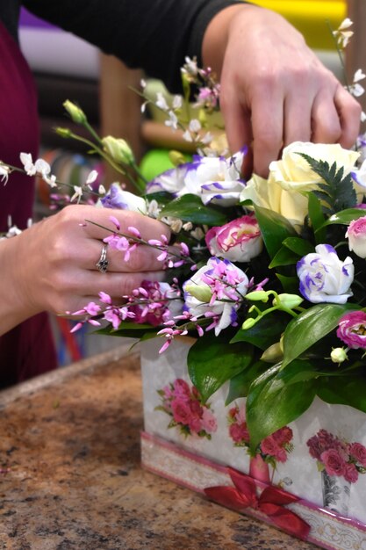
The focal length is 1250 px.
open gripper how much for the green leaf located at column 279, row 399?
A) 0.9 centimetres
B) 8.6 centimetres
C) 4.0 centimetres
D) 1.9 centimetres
C)
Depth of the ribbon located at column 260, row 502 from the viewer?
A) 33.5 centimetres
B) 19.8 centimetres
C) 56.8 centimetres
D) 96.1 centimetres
D)
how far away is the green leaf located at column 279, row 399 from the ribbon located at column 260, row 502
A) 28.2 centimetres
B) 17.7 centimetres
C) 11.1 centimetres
C)
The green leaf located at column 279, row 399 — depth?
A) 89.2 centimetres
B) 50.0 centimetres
A)
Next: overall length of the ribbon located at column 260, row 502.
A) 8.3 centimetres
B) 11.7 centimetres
A)
